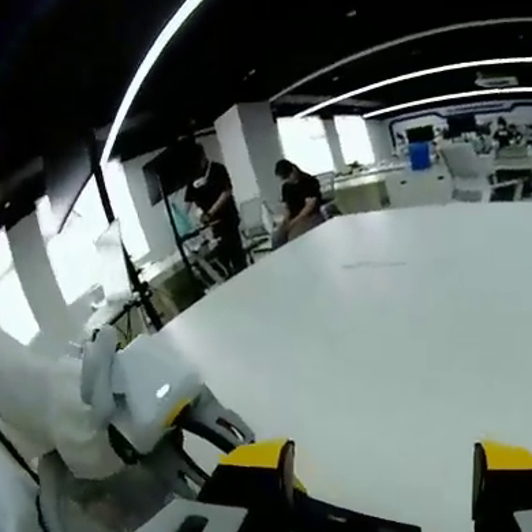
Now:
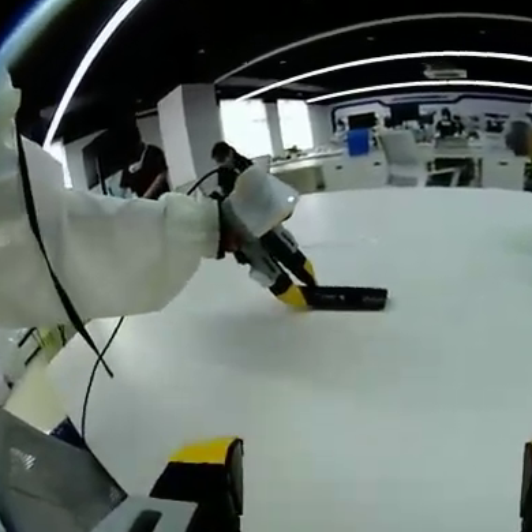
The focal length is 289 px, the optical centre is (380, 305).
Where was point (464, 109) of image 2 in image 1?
[519, 117]
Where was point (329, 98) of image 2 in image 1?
[385, 113]
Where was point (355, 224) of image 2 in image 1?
[426, 242]
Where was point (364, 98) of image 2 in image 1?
[421, 111]
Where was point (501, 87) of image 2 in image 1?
out of view
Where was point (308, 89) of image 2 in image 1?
[364, 104]
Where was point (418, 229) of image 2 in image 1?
[488, 247]
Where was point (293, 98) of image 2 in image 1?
[350, 114]
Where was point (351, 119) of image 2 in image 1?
[409, 132]
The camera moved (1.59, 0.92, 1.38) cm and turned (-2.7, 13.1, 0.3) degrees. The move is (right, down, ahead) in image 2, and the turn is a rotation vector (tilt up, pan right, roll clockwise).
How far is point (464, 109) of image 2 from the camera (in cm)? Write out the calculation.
Match in image 1: (519, 117)
Lens distortion: too large to triangulate
Depth by eye ~ 413.4 cm
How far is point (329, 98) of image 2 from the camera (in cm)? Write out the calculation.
Match in image 1: (385, 113)
Lens distortion: too large to triangulate
Depth by eye ~ 455.2 cm
